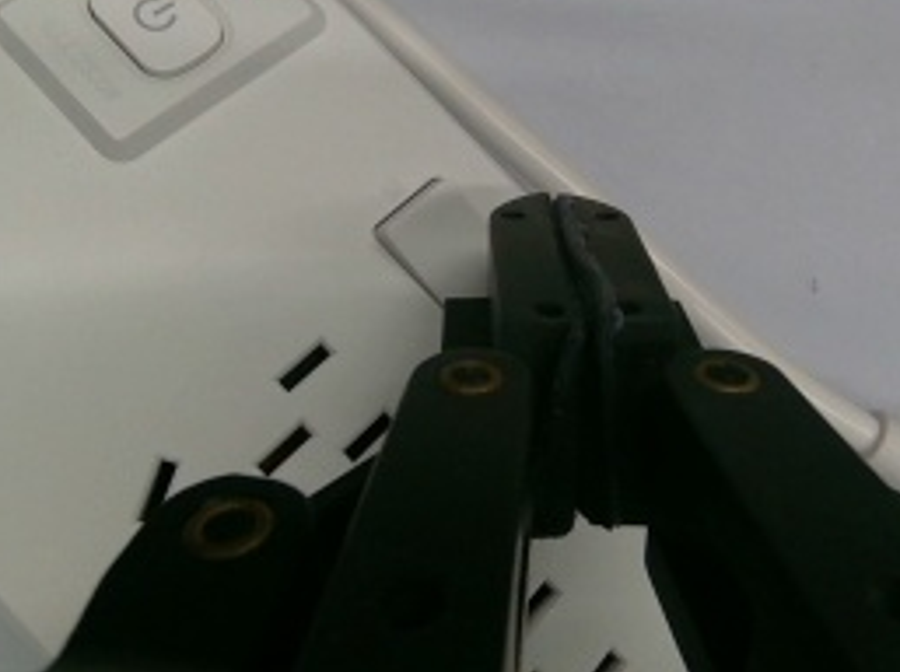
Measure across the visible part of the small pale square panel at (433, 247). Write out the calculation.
Physical span ≈ 1.6 cm
Edges: (423, 288), (451, 183)
Apparent span = √((451 − 423)² + (288 − 183)²) = 109 px
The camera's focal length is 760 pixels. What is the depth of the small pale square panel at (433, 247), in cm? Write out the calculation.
Depth = focal length × physical span / apparent span = 760 × 1.6 / 109 = 11.2 cm
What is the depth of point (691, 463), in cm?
6.8
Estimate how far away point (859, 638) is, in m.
0.047
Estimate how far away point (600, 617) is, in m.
0.102
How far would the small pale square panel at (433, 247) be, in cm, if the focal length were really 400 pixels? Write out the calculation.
Depth = focal length × physical span / apparent span = 400 × 1.6 / 109 = 5.9 cm
